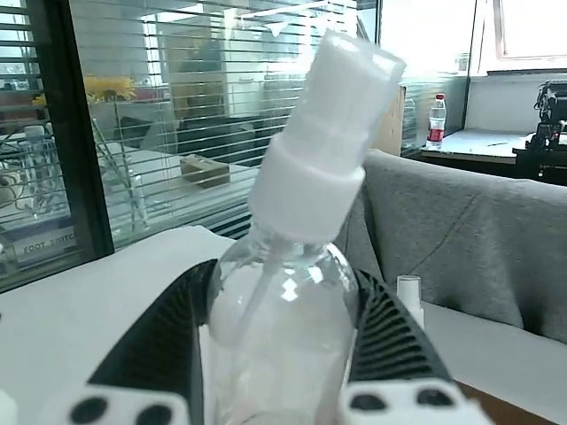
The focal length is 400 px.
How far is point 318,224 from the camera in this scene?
0.097 metres

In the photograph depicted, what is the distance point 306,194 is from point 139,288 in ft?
1.442

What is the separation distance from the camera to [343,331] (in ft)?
0.370

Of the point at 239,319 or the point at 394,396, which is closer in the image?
the point at 394,396

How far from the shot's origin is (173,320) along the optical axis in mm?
100

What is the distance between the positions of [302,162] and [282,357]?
0.054 metres

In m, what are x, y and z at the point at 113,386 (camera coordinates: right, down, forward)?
(-0.034, 0.033, 0.077)

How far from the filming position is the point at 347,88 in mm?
84

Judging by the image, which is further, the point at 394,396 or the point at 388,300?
the point at 388,300

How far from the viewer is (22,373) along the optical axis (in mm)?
362

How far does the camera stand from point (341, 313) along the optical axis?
111 mm

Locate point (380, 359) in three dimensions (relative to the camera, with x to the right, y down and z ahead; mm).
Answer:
(19, 32, 87)

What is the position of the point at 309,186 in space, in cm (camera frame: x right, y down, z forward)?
(0.4, -0.6, 9.1)

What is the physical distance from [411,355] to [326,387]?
0.038 metres

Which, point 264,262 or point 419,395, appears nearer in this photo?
point 419,395

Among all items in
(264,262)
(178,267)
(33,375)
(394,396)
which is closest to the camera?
(394,396)

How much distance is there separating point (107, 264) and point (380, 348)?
0.519 m

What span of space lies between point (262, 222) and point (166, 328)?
0.035 m

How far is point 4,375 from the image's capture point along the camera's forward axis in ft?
1.179

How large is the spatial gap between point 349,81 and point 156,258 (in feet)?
1.664

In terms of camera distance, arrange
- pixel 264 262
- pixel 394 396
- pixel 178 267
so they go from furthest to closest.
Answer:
pixel 178 267 > pixel 264 262 > pixel 394 396

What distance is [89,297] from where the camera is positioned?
466 mm

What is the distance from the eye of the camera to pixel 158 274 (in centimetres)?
50.7
